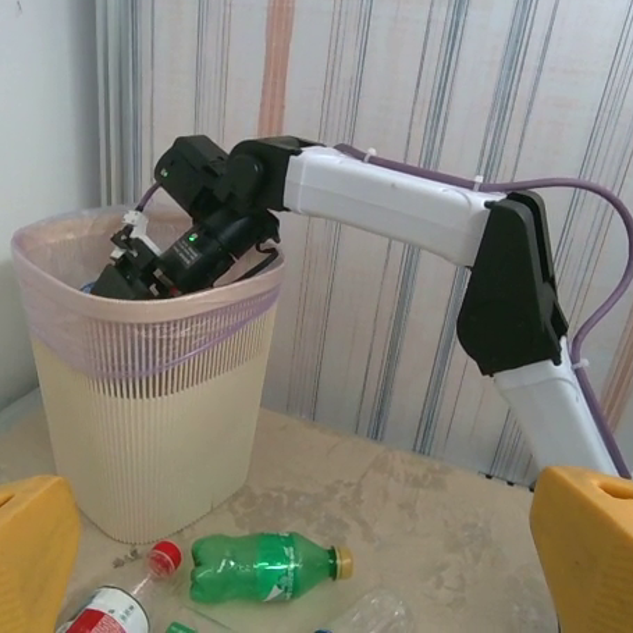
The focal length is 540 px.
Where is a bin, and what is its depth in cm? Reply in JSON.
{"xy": [153, 383], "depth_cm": 49.3}
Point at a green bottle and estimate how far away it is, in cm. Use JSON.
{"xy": [262, 566], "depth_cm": 51.5}
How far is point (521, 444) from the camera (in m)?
0.783
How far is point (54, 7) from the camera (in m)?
0.755
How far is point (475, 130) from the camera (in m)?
0.673
